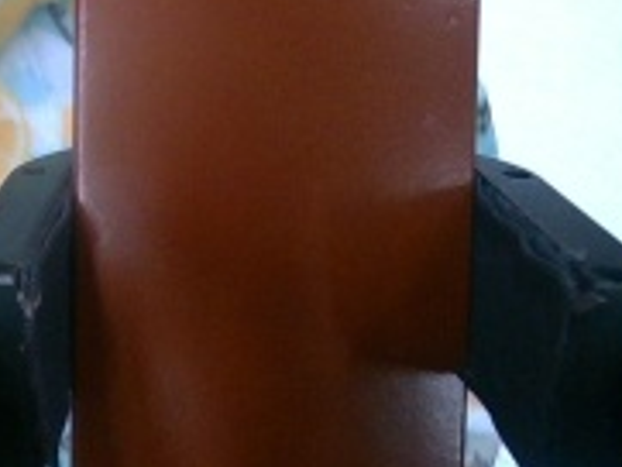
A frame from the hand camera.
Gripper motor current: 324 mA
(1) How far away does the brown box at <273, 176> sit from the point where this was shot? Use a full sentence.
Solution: From the look of it, the brown box at <273, 176> is 77 millimetres from the camera.
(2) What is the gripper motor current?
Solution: The gripper motor current is 324 mA.
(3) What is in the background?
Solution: The background is blurry, with a bright white area on the right and a colourful patterned area on the left.
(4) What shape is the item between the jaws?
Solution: Rectangular with straight sides
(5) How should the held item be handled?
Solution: Keep a steady, gentle grip on its two sides so the smooth surface doesn't slip or get scratched.
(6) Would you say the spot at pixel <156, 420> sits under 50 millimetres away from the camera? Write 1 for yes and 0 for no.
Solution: 0
